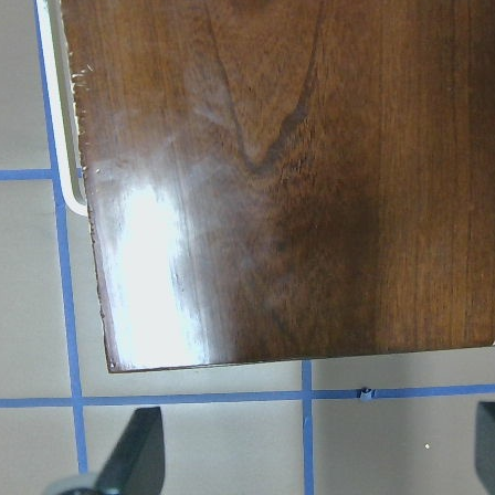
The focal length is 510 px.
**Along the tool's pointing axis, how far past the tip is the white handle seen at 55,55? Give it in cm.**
approx. 19.6 centimeters

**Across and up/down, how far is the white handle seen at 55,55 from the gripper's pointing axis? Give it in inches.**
left: 6.3 inches, up: 6.0 inches

